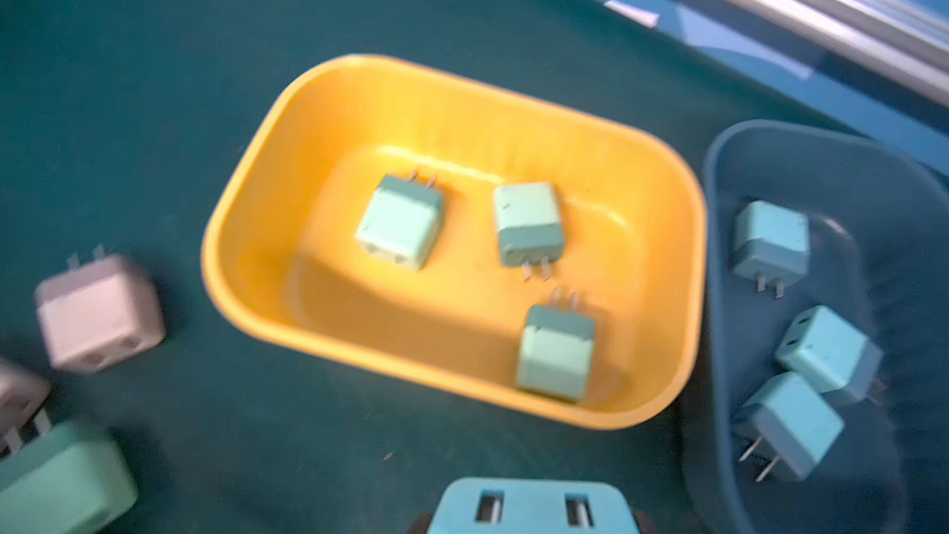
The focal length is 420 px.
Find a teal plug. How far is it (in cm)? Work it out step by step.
Pixel: (530, 231)
Edge pixels: (525, 184), (533, 264)
Size in pixels = √((533 - 525)² + (264 - 184)²) = 80 px
Physical size ≈ 5.0 cm
Distance from the camera = focal length × physical size / size in pixels = 420 × 5.0 / 80 = 26.2 cm
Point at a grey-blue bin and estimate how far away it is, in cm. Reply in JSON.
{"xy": [913, 530], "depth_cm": 24.1}
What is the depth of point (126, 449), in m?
0.223
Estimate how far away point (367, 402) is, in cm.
24.6
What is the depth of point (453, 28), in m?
0.359
